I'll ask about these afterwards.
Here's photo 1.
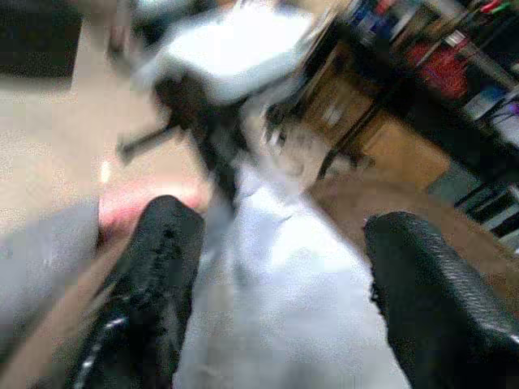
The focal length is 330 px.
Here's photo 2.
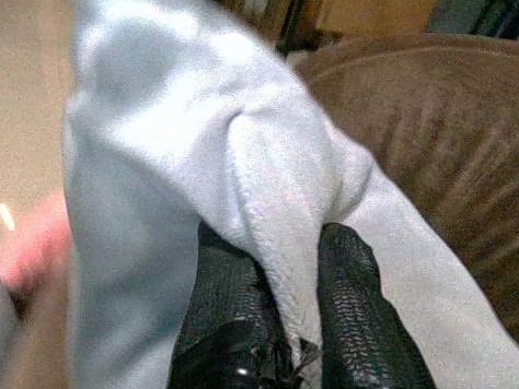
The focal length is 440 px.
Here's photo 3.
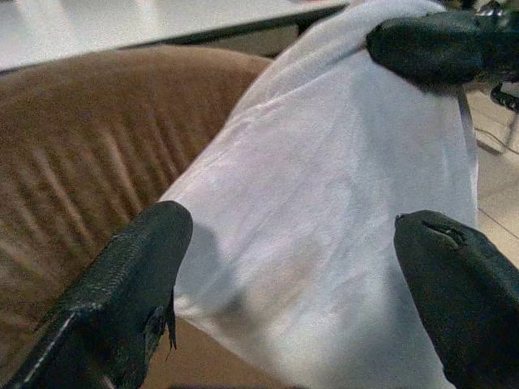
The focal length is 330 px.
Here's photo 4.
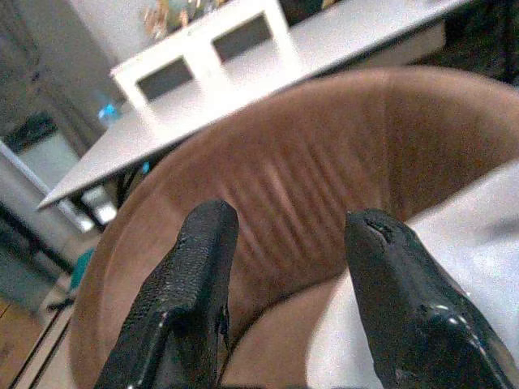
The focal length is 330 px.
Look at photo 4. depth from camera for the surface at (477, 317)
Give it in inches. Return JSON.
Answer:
{"result_in": 2.4}
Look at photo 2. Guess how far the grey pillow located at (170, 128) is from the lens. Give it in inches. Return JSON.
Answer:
{"result_in": 3.9}
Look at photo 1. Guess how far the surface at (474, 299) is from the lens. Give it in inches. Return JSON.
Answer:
{"result_in": 2.4}
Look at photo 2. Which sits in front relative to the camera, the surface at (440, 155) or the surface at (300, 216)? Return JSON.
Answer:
{"result": "surface at (300, 216)"}
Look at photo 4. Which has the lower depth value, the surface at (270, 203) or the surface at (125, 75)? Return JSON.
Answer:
{"result": "surface at (270, 203)"}
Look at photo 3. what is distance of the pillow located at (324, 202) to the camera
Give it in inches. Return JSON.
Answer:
{"result_in": 5.9}
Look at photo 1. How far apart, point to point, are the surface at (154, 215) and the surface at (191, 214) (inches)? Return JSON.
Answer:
{"result_in": 0.6}
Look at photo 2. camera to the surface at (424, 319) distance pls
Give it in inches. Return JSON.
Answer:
{"result_in": 4.4}
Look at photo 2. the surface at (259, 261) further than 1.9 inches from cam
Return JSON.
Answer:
{"result": true}
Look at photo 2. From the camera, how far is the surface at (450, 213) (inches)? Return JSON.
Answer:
{"result_in": 21.3}
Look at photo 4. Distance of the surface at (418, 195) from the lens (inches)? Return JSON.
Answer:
{"result_in": 21.5}
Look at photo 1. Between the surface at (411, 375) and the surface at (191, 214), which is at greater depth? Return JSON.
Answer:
{"result": "surface at (191, 214)"}
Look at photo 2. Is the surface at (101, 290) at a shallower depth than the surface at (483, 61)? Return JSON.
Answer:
{"result": true}
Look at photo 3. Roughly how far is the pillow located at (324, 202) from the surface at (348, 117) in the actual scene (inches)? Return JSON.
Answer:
{"result_in": 1.7}
